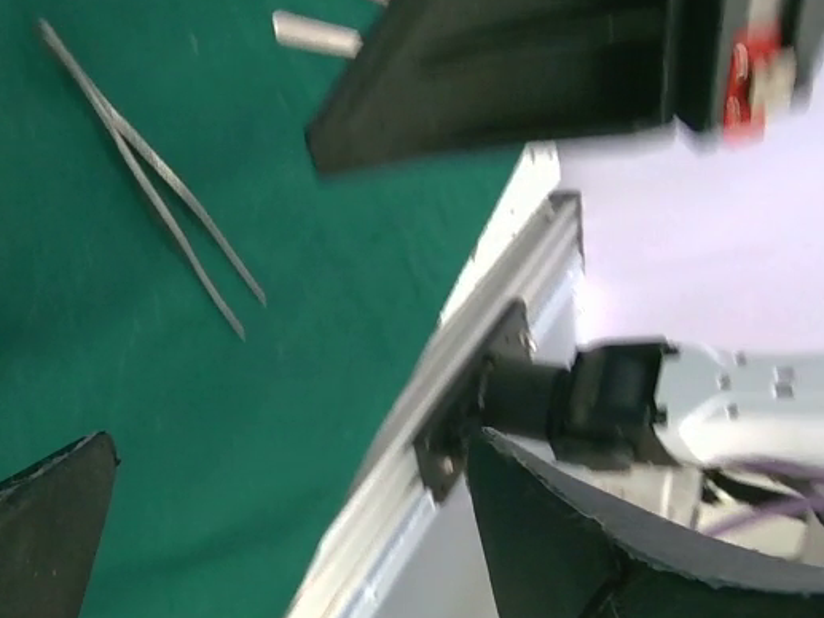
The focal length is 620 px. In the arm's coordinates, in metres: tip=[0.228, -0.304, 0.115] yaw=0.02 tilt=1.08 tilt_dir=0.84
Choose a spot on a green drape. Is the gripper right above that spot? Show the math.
Green drape: at (5, 309)
Where the gripper would land: (58, 381)
Gap right in the picture: about -0.016 m
Gap up in the picture: about 0.025 m
Picture right, in the arm's axes = (cos(yaw), sin(yaw)) = (cos(0.02), sin(0.02)) = (1.000, 0.020)
Picture up, in the arm's axes = (-sin(yaw), cos(yaw)) = (-0.020, 1.000)
Move = gap right * picture right + gap up * picture up = -0.016 * (1.000, 0.020) + 0.025 * (-0.020, 1.000) = (-0.017, 0.025) m
Target = tip + move = (0.228, -0.304) + (-0.017, 0.025) = (0.211, -0.279) m
Distance to move = sqrt((-0.017)^2 + 0.025^2) = 0.030 m
Lined up (within 0.02 m)? 0.030 >= 0.02, so no
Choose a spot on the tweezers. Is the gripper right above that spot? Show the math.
Tweezers: at (121, 132)
Where the gripper would land: (58, 381)
Gap right in the picture: about 0.028 m
Gap up in the picture: about 0.084 m
Picture right, in the arm's axes = (cos(yaw), sin(yaw)) = (cos(0.02), sin(0.02)) = (1.000, 0.020)
Picture up, in the arm's axes = (-sin(yaw), cos(yaw)) = (-0.020, 1.000)
Move = gap right * picture right + gap up * picture up = 0.028 * (1.000, 0.020) + 0.084 * (-0.020, 1.000) = (0.026, 0.085) m
Target = tip + move = (0.228, -0.304) + (0.026, 0.085) = (0.254, -0.219) m
Distance to move = sqrt(0.026^2 + 0.085^2) = 0.089 m
Lined up (within 0.02 m)? 0.089 >= 0.02, so no
